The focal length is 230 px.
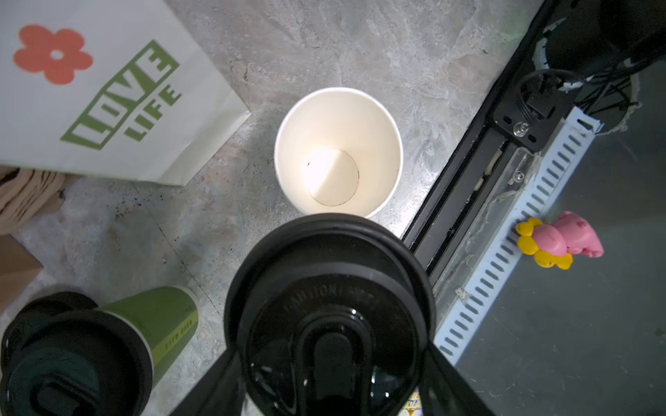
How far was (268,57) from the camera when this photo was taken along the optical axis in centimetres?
26.3

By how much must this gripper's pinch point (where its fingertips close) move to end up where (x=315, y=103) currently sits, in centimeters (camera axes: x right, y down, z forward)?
(-0.8, -12.4, 7.2)

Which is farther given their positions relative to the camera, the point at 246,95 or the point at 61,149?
the point at 246,95

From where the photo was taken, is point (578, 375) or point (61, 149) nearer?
point (61, 149)

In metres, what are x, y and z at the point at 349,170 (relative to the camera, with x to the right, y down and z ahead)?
(0.025, -0.047, 0.269)

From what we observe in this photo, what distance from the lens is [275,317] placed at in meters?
0.077

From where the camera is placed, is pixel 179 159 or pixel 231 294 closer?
pixel 231 294

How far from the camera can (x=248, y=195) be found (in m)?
0.266

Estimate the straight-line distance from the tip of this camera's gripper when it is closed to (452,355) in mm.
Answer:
254

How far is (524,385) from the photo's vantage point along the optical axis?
0.912 ft

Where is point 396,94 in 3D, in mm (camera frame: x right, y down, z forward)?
(79, -129, 268)

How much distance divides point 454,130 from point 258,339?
0.289 m

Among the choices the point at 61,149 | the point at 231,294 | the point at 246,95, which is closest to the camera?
the point at 231,294

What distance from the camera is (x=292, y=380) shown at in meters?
0.081

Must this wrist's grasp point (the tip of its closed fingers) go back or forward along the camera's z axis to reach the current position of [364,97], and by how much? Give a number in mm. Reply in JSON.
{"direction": "forward", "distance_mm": 65}

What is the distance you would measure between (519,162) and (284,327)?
320mm

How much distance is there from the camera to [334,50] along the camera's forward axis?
0.870ft

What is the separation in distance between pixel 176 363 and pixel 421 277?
30.7cm

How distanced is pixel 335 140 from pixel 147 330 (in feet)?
0.735

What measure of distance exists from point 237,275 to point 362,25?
0.293 m

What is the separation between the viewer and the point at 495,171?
0.898 feet

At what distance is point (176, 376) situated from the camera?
26.8 centimetres

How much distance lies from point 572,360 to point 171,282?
0.480 meters

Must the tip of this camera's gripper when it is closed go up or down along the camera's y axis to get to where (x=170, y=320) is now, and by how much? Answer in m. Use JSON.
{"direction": "down", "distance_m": 0.037}

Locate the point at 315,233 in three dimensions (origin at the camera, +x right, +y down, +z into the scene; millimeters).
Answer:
(-5, 7, 85)

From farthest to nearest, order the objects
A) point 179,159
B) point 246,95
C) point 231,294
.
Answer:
1. point 246,95
2. point 179,159
3. point 231,294

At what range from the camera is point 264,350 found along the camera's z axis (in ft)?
0.260
